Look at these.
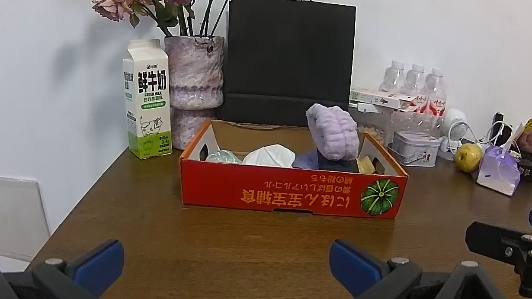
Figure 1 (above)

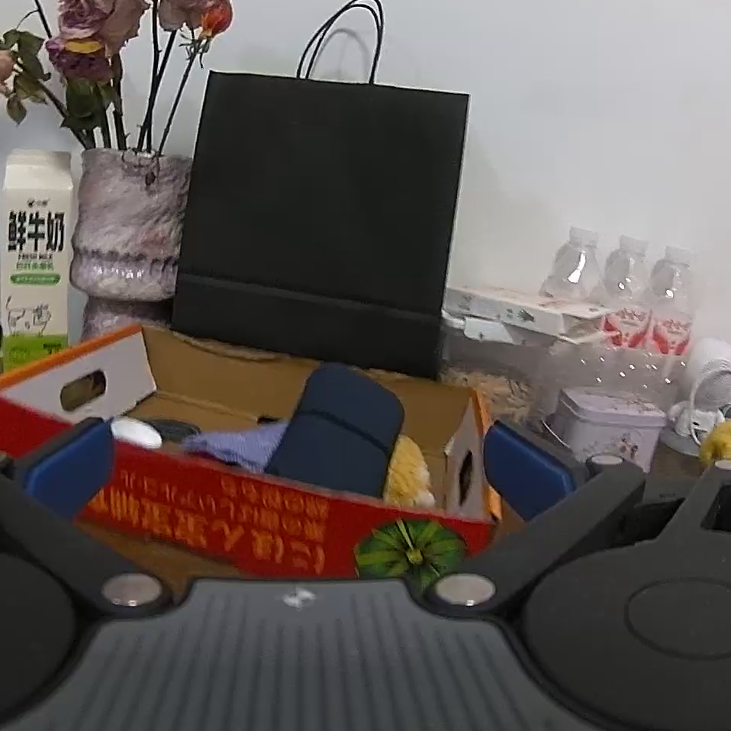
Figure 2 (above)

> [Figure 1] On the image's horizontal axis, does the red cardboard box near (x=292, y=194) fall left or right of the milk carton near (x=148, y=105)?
right
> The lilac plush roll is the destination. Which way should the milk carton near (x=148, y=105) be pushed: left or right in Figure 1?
right
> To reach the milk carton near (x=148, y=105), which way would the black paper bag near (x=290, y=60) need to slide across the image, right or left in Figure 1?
left
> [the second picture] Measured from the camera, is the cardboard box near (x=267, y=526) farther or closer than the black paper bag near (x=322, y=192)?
closer
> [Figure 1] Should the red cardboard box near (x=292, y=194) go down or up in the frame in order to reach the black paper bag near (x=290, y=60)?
up
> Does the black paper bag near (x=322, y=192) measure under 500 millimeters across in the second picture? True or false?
true
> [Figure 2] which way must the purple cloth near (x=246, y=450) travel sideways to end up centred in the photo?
right
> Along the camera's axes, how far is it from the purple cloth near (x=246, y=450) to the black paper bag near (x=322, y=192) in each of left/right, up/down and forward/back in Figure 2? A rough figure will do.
right by 55 millimeters, up by 192 millimeters, forward by 156 millimeters
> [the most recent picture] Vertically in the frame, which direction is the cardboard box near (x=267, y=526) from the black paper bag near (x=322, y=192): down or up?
down
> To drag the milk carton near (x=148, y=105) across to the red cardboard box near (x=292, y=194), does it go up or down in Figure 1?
down
